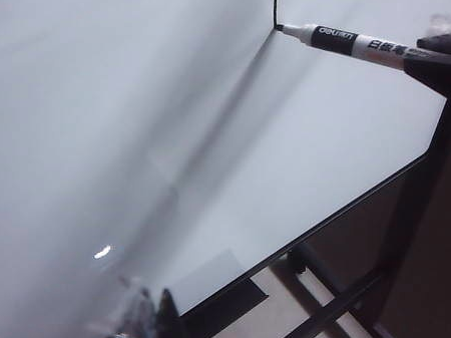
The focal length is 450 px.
[request] Relative to my fingertips, how far to the side is the whiteboard located at (x=49, y=82), in centimetres? No need to be exact.
[reply] left 7
[request] Going 7 cm along the direction the fingers point: short of the whiteboard located at (x=49, y=82) still? Answer yes or no.
[reply] yes
[request] Say how far the tool tip is from the marker pen located at (x=352, y=41). (in centimetres) No need to be exact. Digits only.
[reply] 24
